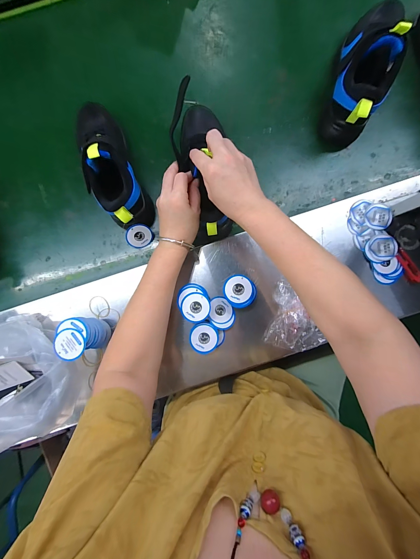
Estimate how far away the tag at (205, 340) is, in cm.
42.2
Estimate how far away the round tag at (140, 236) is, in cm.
46.6
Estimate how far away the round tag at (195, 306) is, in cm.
40.4
